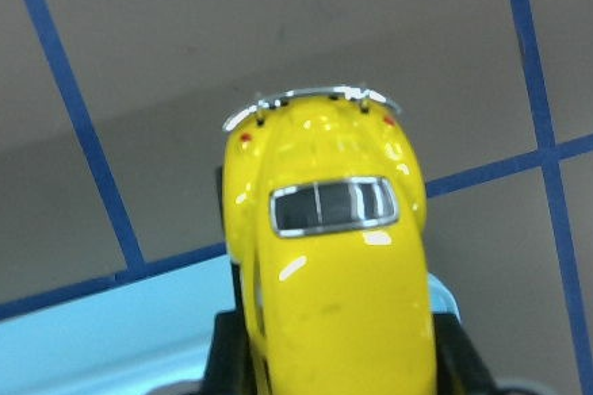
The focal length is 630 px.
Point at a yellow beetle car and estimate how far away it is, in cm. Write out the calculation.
Position in the image: (324, 184)
Opposite edges: (241, 272), (424, 262)
Size in the image = sqrt((424 - 241)^2 + (272 - 262)^2) = 183 px
True size ≈ 4.0 cm
Depth = focal length * true size / size in the image = 630 * 4.0 / 183 = 13.8 cm
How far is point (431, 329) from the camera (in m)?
0.134
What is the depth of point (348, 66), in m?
0.333
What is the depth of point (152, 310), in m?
0.315
